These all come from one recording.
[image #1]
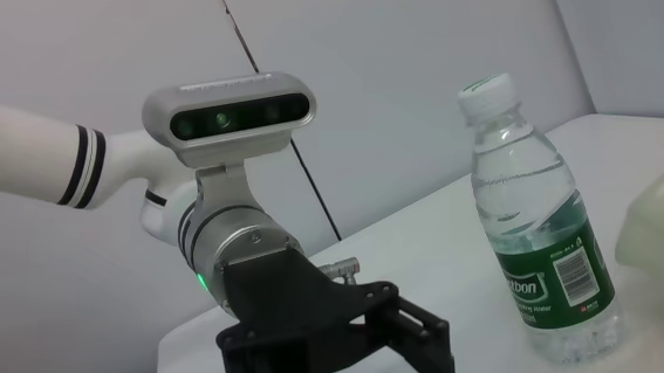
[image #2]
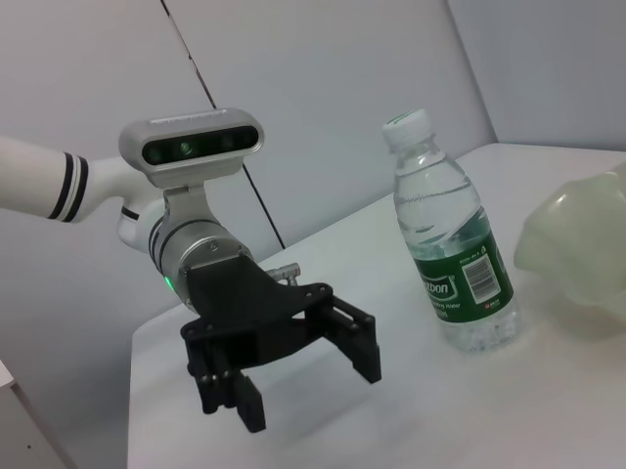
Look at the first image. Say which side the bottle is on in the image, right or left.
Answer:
Right
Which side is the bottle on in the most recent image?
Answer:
Right
